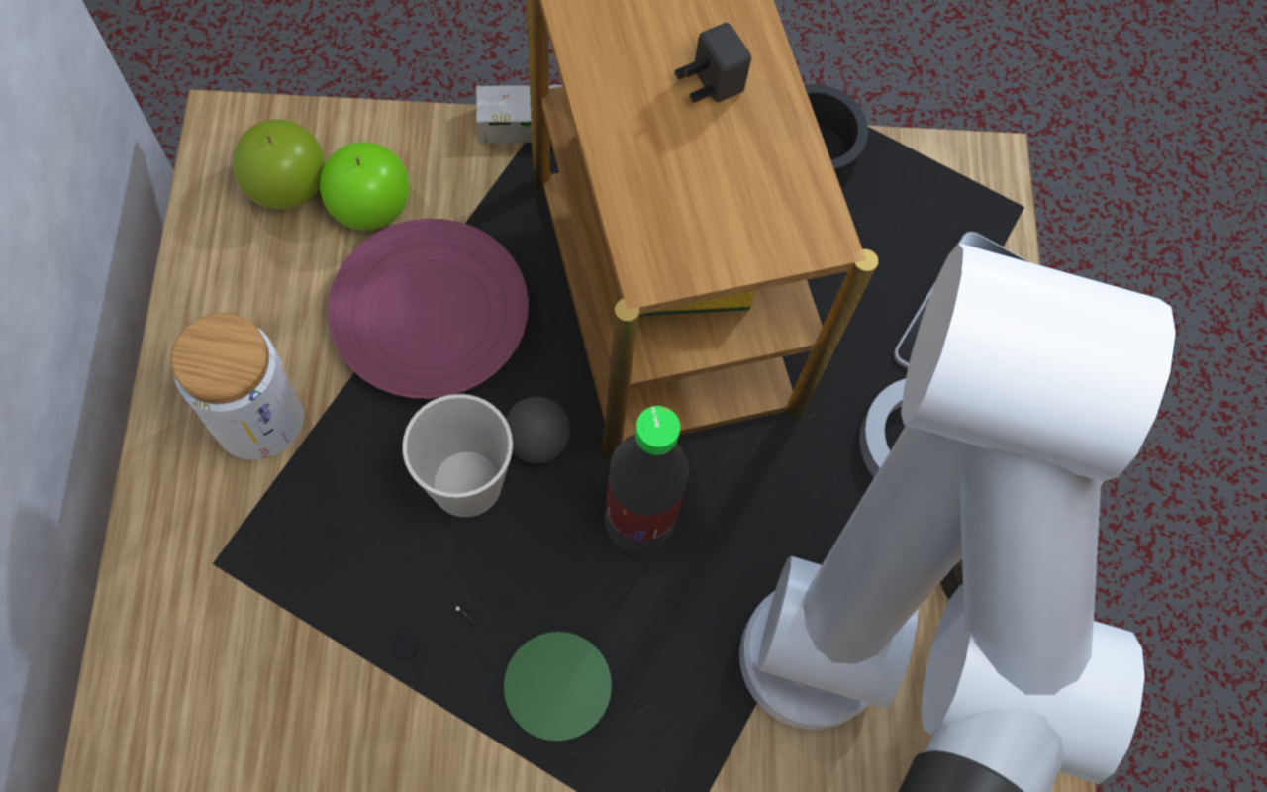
the ball seen at (537,430) width, estimated: 1.9 in
the ball seen at (537,430) vs the plug closest: the plug
